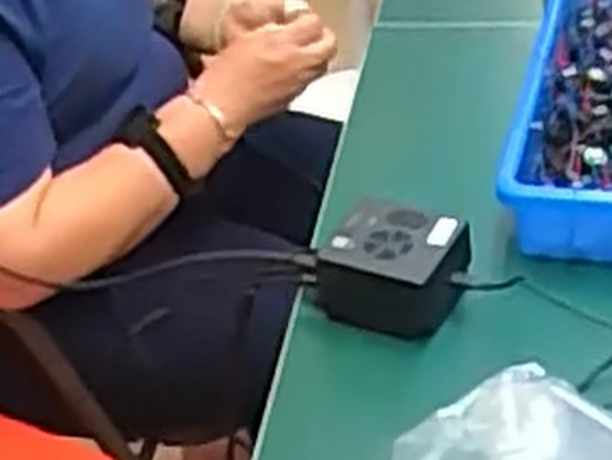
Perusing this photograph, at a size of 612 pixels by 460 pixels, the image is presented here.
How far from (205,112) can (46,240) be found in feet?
0.654

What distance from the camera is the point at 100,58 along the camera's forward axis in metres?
1.233

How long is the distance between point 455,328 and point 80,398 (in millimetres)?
504

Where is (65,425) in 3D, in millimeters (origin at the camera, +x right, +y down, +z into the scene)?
(-223, 180, 1226)

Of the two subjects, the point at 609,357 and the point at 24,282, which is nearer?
the point at 609,357

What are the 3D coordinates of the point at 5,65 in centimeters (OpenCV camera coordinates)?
(-23.7, -13.1, 103.5)

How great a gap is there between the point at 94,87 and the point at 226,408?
0.329 meters

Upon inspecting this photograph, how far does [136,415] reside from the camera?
1276mm

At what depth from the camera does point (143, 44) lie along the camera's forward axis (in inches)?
52.21

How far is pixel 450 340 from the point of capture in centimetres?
81.7

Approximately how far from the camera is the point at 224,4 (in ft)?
4.464

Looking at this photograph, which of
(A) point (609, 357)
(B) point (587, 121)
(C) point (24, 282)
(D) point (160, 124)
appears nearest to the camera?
(A) point (609, 357)

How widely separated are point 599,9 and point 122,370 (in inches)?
21.48

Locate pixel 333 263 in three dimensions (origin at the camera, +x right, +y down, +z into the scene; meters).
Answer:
(0.017, 0.021, 0.815)

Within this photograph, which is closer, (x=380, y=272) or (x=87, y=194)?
(x=380, y=272)

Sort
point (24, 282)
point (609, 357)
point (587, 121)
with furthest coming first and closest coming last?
point (24, 282) > point (587, 121) > point (609, 357)

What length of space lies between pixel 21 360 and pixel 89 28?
311mm

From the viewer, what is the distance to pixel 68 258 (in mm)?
1068

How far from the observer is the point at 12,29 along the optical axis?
1.044 metres

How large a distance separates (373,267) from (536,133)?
22.2 cm

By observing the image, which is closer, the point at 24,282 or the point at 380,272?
the point at 380,272

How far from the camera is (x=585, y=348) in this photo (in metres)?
0.766

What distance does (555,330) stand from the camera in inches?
30.69
